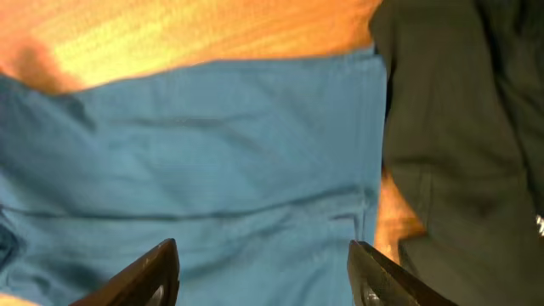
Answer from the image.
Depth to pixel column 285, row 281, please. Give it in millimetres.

286 mm.

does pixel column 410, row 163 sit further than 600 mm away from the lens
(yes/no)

No.

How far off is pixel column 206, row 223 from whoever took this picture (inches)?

12.3 in.

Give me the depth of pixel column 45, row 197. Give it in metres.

0.380 m.

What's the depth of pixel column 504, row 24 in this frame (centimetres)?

21.3 cm.

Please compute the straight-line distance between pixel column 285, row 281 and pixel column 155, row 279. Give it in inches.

9.4 in.

